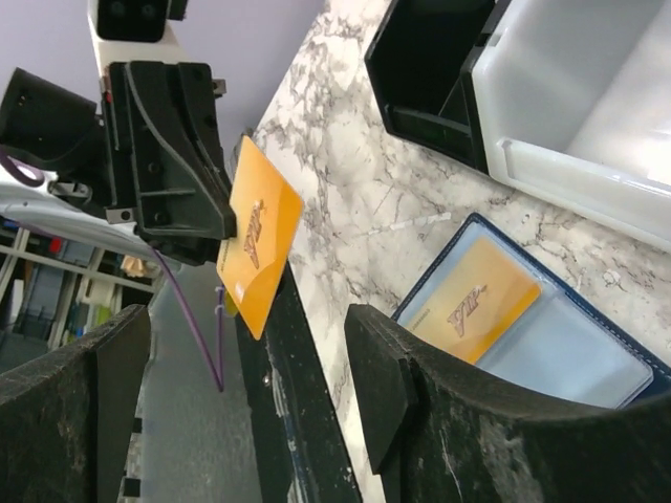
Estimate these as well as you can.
TCP to the gold card at x=486, y=292 along tool axis	68 mm
TCP to the card holder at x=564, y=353 along tool axis	16 mm
lateral correction for the card holder	right
the gold card at x=486, y=292 left-right relation to gripper	right
